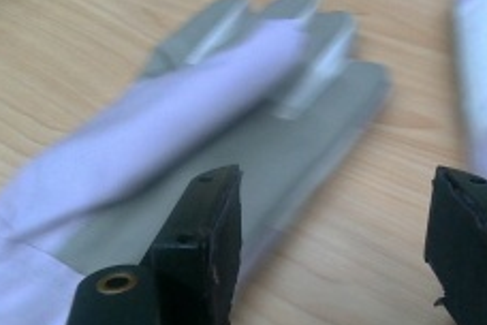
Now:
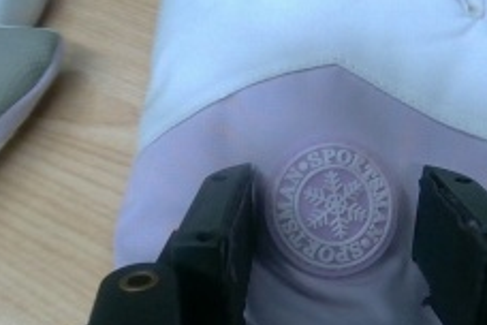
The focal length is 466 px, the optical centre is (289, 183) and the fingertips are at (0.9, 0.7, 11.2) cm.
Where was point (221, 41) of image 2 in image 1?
out of view
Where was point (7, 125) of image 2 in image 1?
[369, 119]
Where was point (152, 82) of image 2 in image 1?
[482, 96]
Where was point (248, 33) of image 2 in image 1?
out of view
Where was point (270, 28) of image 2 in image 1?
out of view
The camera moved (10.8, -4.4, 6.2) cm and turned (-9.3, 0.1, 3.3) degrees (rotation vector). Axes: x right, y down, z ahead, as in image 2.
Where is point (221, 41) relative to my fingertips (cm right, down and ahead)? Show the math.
Same point in image 1: out of view, so can't triangulate
Depth ≈ 10.3 cm
Right of the camera = (x − centre x) × depth ÷ focal length = (221 − 289) × 10.3 ÷ 466 = -1.5 cm
Down from the camera = (y − centre y) × depth ÷ focal length = (41 − 183) × 10.3 ÷ 466 = -3.1 cm
Offset = (right, down, depth) − fingertips = (-1.5, -3.1, 10.3) − (0.9, 0.7, 11.2) = (-2.4, -3.8, -0.9) cm
Between the fingers? no
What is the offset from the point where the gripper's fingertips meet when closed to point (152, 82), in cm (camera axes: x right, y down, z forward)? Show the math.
Same point in image 1: (482, 96)
Lens distortion: small
Without the rotation = (482, 96) rotated by (9.3, -0.1, -3.3) degrees = (482, 3)
Parallax in x = 482 − 152 = 330 px
Pixels from centre = 482 − 289 = 193 px
Depth = (focal length × move right − pixels from centre × move ahead) ÷ parallax = (466 × 10.8 − 193 × 6.2) ÷ 330 = (5032.8 − 1196.6) ÷ 330 = 3836.2 ÷ 330 = 11.6 cm
Right of the camera = (x − centre x) × depth ÷ focal length = (152 − 289) × 11.6 ÷ 466 = -3.4 cm
Down from the camera = (y − centre y) × depth ÷ focal length = (82 − 183) × 11.6 ÷ 466 = -2.5 cm
Offset = (right, down, depth) − fingertips = (-3.4, -2.5, 11.6) − (0.9, 0.7, 11.2) = (-4.3, -3.2, 0.4) cm
Between the fingers? no
